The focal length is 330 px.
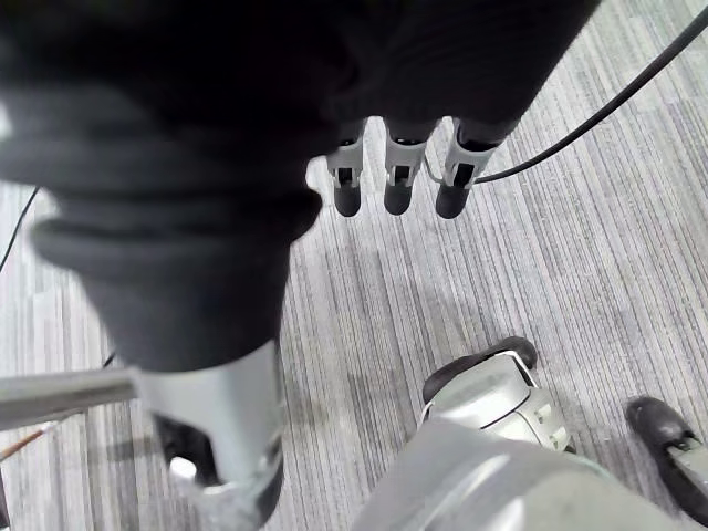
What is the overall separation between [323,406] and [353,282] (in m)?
0.224

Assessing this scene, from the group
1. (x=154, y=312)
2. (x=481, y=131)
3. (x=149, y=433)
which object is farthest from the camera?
(x=149, y=433)

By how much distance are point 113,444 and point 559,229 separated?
35.83 inches

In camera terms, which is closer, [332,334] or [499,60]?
[499,60]

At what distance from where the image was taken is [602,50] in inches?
22.15

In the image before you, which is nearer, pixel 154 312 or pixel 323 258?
pixel 154 312

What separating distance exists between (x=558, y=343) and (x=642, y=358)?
4.51 inches

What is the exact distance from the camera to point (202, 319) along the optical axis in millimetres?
64

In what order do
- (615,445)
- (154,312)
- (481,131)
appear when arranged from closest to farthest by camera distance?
(154,312)
(481,131)
(615,445)

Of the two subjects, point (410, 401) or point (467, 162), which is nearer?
point (467, 162)

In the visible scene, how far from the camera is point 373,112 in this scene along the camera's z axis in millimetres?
73

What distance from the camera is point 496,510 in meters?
0.159

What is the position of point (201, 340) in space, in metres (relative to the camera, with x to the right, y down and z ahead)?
(-0.029, 0.012, 0.067)

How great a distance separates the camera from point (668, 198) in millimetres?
518

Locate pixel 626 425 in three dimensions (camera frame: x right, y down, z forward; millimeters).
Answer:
(413, 215, 487)

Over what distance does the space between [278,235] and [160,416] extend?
52 mm

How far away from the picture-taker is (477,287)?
562mm

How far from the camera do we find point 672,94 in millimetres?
530

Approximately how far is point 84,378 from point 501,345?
556 mm

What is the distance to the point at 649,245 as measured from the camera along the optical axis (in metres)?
0.516

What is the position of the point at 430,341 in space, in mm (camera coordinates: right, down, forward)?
(145, 106, 565)

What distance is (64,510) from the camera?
2.159 ft
